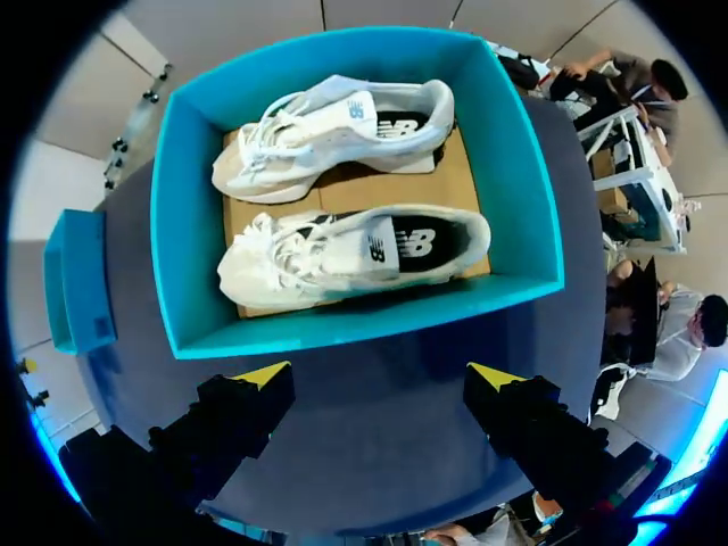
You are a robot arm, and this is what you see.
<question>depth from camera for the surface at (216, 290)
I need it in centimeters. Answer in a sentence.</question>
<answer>In camera coordinates, the surface at (216, 290) has a depth of 24.7 cm.</answer>
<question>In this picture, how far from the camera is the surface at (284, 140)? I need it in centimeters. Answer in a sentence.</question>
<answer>The surface at (284, 140) is at a depth of 21.4 cm.</answer>
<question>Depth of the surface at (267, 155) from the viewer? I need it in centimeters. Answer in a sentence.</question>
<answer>Measured from the camera, the surface at (267, 155) is 19.8 cm away.</answer>
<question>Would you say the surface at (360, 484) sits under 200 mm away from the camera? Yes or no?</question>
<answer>no</answer>
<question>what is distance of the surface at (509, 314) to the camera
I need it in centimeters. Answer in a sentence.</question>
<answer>Measured from the camera, the surface at (509, 314) is 32.0 cm away.</answer>
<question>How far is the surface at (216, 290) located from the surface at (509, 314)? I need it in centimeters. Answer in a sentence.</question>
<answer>Measured point to point, the surface at (216, 290) and the surface at (509, 314) are 40.4 cm apart.</answer>
